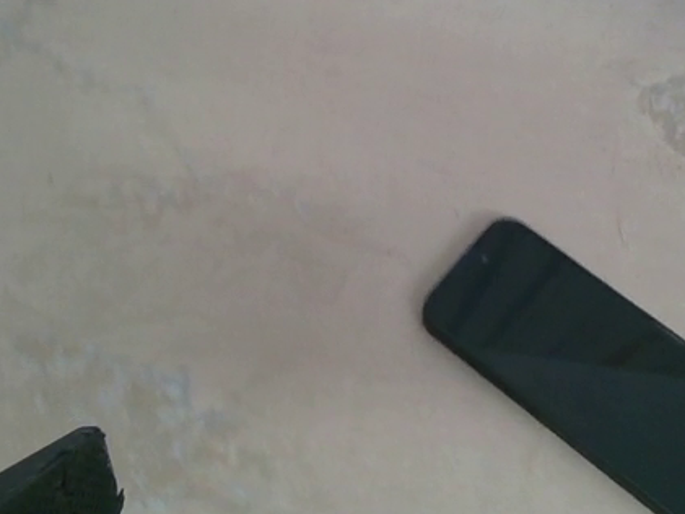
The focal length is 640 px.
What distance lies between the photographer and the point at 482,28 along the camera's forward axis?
1.273ft

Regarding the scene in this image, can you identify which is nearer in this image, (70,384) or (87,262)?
(70,384)

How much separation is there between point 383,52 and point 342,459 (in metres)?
0.233

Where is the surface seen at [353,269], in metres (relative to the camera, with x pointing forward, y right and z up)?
(0.299, 0.006, -0.006)

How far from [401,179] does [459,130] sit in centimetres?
4.9

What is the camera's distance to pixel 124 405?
0.262 metres

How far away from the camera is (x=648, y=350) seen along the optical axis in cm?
27.9

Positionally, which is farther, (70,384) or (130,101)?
(130,101)

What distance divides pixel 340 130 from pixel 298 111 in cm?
2.6

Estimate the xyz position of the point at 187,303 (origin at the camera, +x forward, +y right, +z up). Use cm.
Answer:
(28.6, -6.7, -2.0)

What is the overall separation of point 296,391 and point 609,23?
317 millimetres

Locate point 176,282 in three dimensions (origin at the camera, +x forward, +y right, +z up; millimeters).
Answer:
(290, -73, -11)

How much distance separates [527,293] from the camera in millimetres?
290

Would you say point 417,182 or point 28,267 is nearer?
point 28,267

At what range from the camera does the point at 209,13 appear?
0.376 metres

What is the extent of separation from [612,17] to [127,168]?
321 millimetres

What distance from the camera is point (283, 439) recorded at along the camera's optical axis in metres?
0.259

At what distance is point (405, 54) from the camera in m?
0.372

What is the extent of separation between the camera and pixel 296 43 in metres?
0.370

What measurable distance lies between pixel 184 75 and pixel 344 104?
88mm

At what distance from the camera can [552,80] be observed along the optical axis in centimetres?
37.0

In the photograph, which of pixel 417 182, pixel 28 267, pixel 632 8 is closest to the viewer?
pixel 28 267

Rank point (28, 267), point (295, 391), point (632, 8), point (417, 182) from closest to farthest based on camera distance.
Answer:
point (295, 391), point (28, 267), point (417, 182), point (632, 8)
